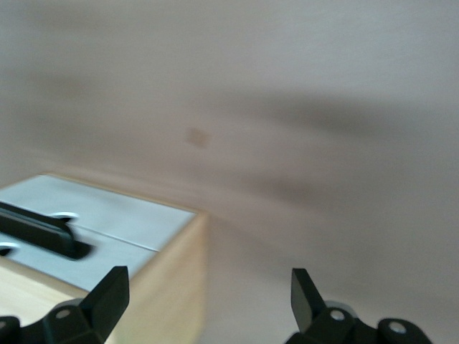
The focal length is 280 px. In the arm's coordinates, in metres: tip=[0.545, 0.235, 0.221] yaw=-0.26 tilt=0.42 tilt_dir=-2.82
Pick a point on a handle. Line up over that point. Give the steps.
Handle: pixel (39, 231)
Going straight down, the gripper lands at: (280, 165)
Error right in the image ≈ -0.246 m
Error up in the image ≈ -0.055 m
Image right, in the arm's axes = (cos(yaw), sin(yaw)) = (cos(-0.26), sin(-0.26)) = (0.966, -0.257)
Image up, in the arm's axes = (-sin(yaw), cos(yaw)) = (0.257, 0.966)
Move = error right · image right + error up · image up = -0.246 · (0.966, -0.257) + (-0.055) · (0.257, 0.966) = (-0.252, 0.010) m
New position = tip + move = (0.545, 0.235) + (-0.252, 0.010) = (0.293, 0.245) m
Distance to move = √((-0.252)² + 0.010²) = 0.252 m
Already lined up (within 0.02 m)? 0.252 ≥ 0.02, so no
